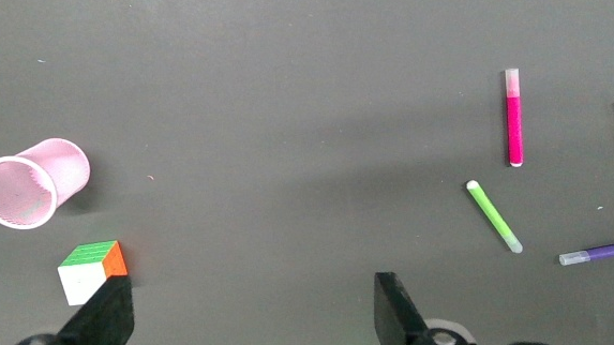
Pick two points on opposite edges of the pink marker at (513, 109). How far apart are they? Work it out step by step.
Real span ~ 13.1 cm
Edges: (511, 68), (516, 166)
Apparent span = sqrt((516 - 511)**2 + (166 - 68)**2) = 98 px
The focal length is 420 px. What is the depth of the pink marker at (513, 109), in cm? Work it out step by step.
Distance from the camera = focal length * real span / apparent span = 420 * 13.1 / 98 = 56.1 cm
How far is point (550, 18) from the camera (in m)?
0.514
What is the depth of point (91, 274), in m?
0.546
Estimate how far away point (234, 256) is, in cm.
60.5
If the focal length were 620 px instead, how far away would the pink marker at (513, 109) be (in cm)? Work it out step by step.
Distance from the camera = focal length * real span / apparent span = 620 * 13.1 / 98 = 82.9 cm
